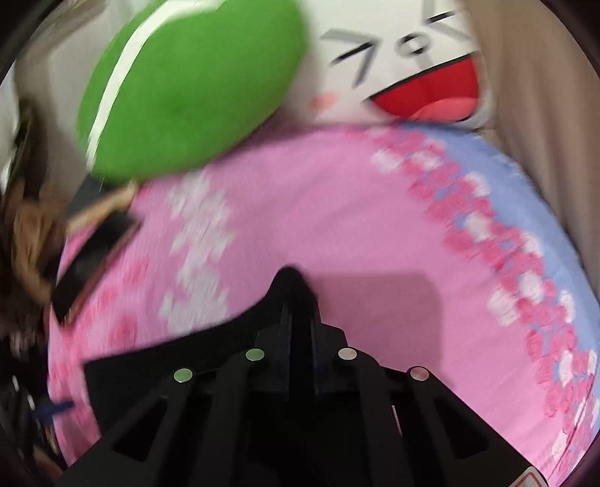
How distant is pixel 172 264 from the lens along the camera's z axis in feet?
0.582

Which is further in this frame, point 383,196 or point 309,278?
point 383,196

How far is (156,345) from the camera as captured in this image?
13.6cm

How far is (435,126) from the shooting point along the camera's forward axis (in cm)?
28.8

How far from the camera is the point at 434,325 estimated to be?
137 mm

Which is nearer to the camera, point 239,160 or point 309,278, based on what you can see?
point 309,278

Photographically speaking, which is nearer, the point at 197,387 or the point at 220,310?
the point at 197,387

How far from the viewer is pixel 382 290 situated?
155 mm

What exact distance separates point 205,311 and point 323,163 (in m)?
0.188

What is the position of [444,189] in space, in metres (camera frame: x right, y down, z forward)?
(0.156, -0.066, 0.210)

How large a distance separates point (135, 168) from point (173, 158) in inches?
2.39

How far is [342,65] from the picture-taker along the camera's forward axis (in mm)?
219

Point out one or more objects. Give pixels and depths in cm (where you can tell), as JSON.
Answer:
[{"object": "black pants", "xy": [210, 352], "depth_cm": 13.0}, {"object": "beige curtain", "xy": [543, 93]}]

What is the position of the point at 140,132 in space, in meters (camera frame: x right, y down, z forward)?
(-0.190, -0.140, 0.197)

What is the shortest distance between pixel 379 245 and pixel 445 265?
0.059 metres

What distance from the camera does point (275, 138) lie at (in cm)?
27.7

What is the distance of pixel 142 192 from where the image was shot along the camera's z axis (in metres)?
0.246

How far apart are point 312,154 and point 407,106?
0.561 feet
